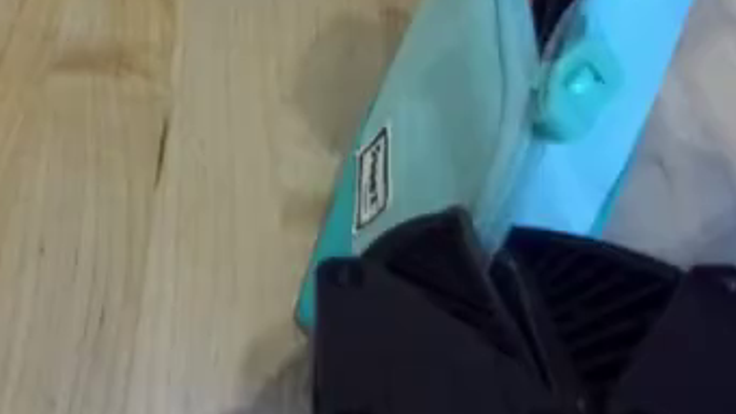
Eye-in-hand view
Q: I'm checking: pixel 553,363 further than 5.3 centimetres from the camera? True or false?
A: true
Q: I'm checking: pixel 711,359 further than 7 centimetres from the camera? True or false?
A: true
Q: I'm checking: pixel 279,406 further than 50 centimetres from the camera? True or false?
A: false
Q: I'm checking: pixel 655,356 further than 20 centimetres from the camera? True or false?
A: false
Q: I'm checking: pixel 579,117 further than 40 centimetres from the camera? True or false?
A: false
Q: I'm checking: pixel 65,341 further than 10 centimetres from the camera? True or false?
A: true
